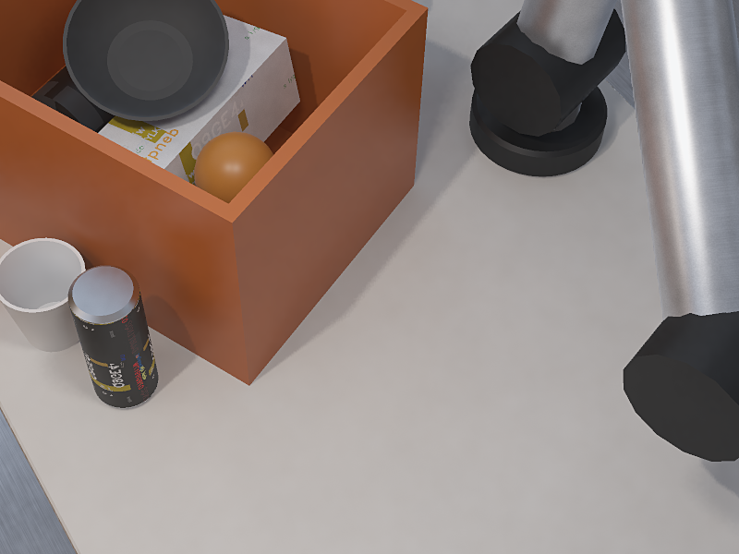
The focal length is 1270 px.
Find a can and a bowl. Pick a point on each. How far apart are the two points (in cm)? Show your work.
Can: pixel (114, 335), depth ≈ 95.1 cm
Bowl: pixel (145, 54), depth ≈ 104.1 cm
Offset in the image plane ≈ 22.5 cm
Depth offset = 104.1 - 95.1 = 9.0 cm
Distance = √(offset in the image plane² + depth offset²) = √(22.5² + 9.0²) = 24.2 cm
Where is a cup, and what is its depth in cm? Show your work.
Pixel: (42, 286)
Opposite edges: (42, 238), (42, 350)
Apparent size = 350 - 238 = 112 px
Real size ≈ 9.4 cm
Depth = focal length · real size / apparent size = 1270 · 9.4 / 112 = 106.6 cm
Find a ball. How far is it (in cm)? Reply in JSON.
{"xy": [230, 163], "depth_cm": 98.2}
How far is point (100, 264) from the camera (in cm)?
105.5
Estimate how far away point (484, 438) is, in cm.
103.4
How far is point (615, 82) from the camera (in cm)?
228.5
